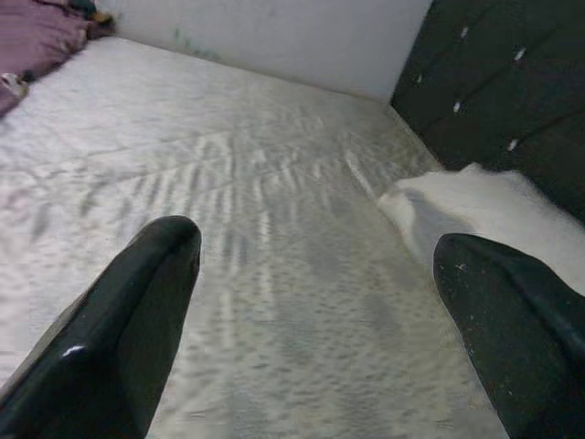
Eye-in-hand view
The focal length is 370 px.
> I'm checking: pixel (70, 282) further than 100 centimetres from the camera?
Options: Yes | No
No
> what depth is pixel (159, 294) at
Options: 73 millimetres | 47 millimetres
73 millimetres
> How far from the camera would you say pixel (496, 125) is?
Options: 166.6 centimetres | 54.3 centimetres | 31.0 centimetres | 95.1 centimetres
95.1 centimetres
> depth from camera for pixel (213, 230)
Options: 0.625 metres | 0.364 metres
0.625 metres
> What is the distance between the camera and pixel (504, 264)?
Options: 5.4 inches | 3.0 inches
3.0 inches
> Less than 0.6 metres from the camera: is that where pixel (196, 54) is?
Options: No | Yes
No
